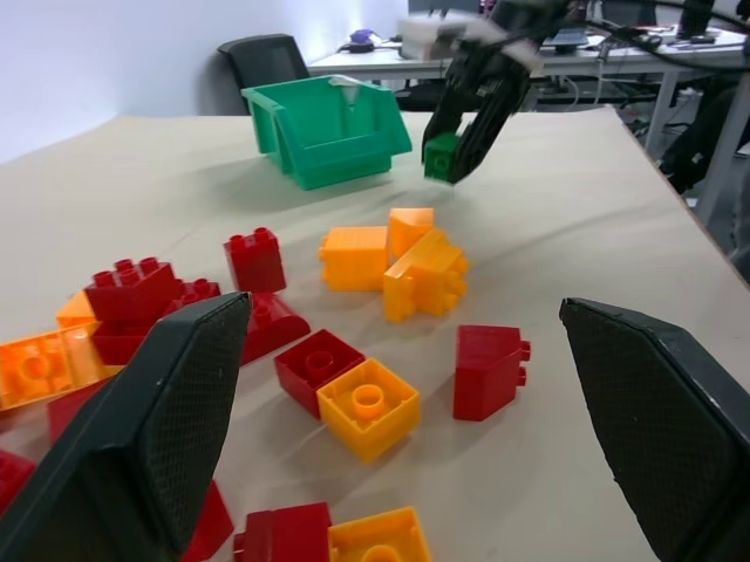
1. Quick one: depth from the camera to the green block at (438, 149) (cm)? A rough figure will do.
~39 centimetres
